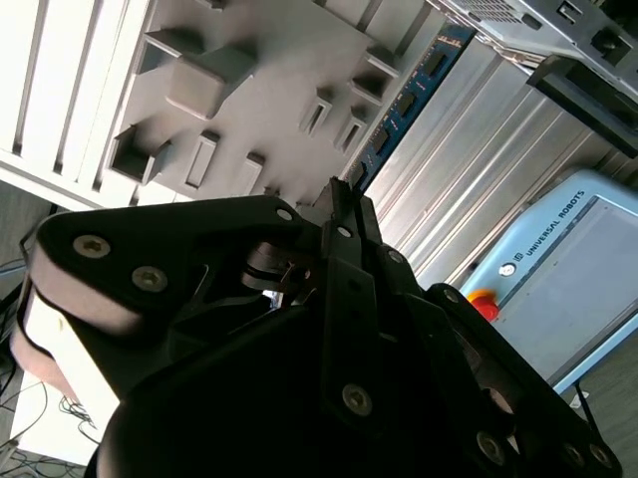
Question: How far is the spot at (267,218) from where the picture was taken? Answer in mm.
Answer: approximately 111 mm

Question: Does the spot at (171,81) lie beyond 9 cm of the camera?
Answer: yes

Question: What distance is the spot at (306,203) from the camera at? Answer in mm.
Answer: approximately 413 mm

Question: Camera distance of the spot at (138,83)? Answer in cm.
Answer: approximately 35.2 cm

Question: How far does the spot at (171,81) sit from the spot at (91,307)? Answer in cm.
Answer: approximately 18.4 cm

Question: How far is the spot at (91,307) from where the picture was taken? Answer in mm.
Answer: approximately 71 mm

